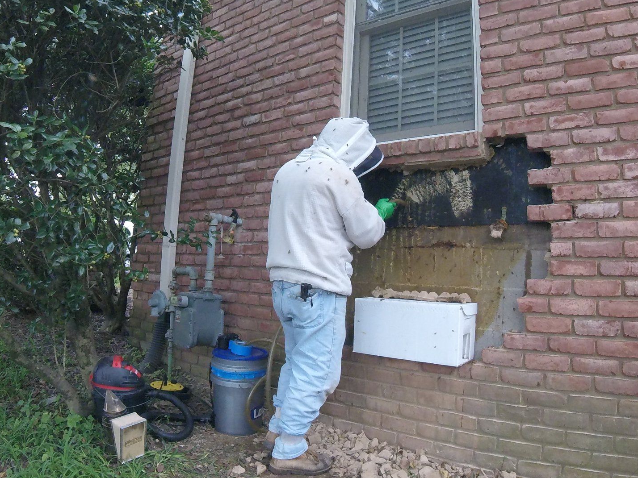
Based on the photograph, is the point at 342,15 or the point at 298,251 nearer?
the point at 298,251

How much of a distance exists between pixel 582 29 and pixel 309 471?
2.87 meters

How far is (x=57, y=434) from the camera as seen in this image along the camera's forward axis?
314 centimetres

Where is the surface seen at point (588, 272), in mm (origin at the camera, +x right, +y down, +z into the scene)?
(1397, 173, 2612)

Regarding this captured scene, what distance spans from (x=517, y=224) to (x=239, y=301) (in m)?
2.14

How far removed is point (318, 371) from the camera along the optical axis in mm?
2862

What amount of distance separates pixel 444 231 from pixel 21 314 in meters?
4.56

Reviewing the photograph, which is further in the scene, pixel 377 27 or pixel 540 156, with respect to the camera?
pixel 377 27

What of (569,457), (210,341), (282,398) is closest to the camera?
(569,457)

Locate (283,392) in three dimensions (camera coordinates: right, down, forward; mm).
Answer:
(-209, 912, 3107)

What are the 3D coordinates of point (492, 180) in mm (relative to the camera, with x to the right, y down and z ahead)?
(1034, -349, 3025)

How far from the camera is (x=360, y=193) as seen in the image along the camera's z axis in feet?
9.51

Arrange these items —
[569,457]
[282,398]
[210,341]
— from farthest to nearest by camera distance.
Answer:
[210,341] > [282,398] > [569,457]

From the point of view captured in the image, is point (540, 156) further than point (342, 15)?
No

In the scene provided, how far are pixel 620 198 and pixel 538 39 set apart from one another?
1033mm

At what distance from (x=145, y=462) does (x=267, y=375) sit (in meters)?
0.83

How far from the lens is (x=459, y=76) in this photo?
11.1 feet

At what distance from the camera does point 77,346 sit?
148 inches

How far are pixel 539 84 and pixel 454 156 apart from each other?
62cm

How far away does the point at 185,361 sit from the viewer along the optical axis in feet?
14.5

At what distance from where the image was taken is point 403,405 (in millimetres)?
3145

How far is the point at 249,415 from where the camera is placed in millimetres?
3332

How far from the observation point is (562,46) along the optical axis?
2.81 m
